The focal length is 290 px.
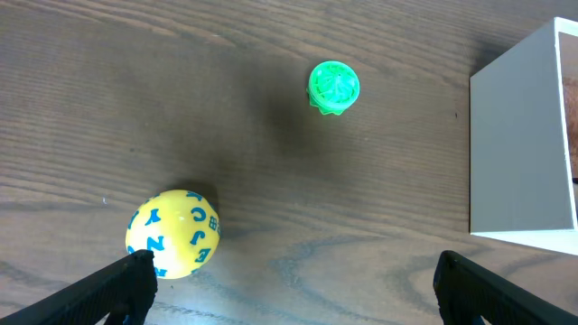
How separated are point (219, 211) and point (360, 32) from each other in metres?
0.255

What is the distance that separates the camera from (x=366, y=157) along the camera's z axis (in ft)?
0.989

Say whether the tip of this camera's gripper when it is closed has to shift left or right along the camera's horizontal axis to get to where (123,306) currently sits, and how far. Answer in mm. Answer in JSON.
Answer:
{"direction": "left", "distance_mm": 46}

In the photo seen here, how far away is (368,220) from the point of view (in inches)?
11.22

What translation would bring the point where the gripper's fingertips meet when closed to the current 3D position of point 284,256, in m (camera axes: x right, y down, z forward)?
(-0.004, 0.051, 0.169)

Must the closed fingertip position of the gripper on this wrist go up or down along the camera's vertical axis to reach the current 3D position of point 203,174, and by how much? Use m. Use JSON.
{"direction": "up", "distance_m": 0.023}

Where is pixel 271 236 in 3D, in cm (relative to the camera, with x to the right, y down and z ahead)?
(-1.8, 6.7, 26.7)

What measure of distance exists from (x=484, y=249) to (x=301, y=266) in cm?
19.1

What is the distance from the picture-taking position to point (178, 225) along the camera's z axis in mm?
199

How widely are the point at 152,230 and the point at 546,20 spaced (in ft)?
1.767

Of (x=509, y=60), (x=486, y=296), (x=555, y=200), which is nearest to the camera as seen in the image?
(x=486, y=296)

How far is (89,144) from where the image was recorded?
262mm

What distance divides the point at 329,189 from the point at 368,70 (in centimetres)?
14.4

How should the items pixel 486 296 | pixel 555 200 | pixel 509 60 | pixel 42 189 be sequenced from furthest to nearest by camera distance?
1. pixel 509 60
2. pixel 42 189
3. pixel 555 200
4. pixel 486 296

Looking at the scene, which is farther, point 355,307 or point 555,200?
point 355,307

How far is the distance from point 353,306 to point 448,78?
0.905 ft

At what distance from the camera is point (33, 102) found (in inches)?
10.38

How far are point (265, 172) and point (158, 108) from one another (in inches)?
4.73

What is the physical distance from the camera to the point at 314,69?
292 mm

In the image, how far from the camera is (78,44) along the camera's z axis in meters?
0.284

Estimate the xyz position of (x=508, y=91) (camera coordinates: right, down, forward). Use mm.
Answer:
(213, -69, 283)

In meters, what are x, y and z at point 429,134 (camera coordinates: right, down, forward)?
(0.152, -0.032, 0.320)

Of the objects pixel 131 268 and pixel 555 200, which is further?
pixel 555 200

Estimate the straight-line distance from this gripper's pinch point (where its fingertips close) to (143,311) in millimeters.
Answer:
47

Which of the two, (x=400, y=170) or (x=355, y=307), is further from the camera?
(x=400, y=170)

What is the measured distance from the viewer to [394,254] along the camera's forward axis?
0.281m

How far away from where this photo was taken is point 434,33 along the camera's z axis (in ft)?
1.173
